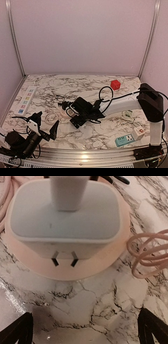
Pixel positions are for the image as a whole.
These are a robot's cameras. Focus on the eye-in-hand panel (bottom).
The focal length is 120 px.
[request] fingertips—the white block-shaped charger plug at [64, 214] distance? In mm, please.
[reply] approximately 87 mm
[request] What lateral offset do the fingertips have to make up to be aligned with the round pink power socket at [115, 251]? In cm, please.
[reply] right by 2.2 cm
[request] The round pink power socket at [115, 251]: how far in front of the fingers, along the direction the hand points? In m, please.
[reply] approximately 0.016 m
